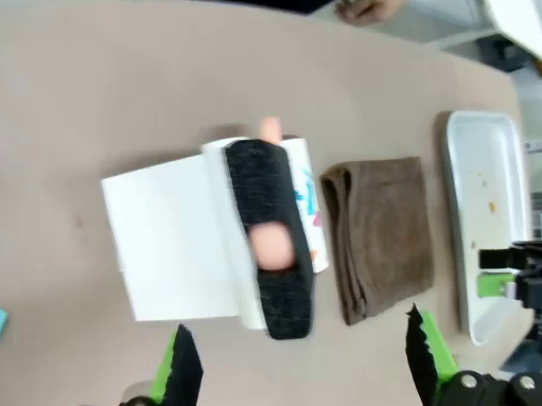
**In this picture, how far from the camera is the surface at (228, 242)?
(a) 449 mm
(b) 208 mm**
(b) 208 mm

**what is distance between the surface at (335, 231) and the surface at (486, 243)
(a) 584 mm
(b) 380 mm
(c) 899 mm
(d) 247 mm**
(b) 380 mm

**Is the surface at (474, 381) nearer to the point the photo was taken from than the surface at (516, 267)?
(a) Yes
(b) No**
(a) Yes

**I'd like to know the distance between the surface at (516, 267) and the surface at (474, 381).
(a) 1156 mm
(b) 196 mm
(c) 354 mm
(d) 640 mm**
(c) 354 mm

